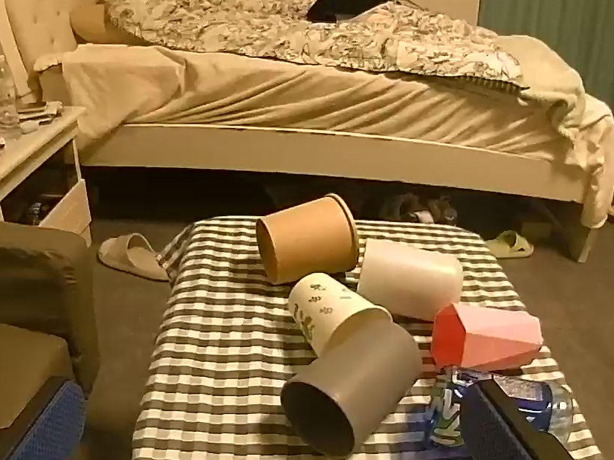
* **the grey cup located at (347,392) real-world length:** 11.6 cm
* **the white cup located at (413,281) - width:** 6.7 cm
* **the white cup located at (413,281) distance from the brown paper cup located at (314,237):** 10.8 cm
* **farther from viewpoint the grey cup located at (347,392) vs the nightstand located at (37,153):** The nightstand
